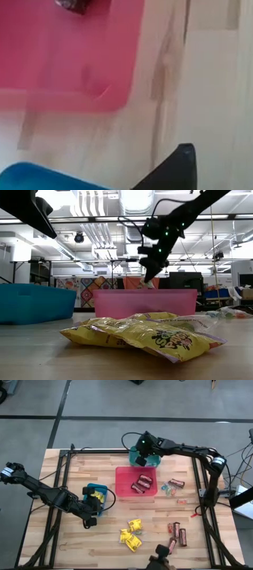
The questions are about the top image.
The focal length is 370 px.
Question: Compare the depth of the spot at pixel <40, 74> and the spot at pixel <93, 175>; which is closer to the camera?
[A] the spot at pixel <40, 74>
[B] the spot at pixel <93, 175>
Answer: B

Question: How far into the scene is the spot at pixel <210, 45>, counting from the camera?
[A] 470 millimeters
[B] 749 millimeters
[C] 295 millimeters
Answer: C

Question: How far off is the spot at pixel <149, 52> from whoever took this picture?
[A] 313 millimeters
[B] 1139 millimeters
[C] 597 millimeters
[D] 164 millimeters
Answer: A

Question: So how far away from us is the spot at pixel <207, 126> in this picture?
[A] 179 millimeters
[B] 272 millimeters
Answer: B

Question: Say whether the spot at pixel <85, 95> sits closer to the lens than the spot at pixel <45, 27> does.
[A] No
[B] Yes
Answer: B

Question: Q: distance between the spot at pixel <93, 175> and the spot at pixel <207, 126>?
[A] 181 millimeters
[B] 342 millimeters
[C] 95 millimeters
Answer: C

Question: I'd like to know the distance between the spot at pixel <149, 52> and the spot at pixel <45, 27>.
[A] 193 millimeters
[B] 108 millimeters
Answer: B

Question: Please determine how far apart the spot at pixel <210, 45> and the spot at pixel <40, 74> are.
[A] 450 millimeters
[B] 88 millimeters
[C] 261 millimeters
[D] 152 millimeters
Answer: D

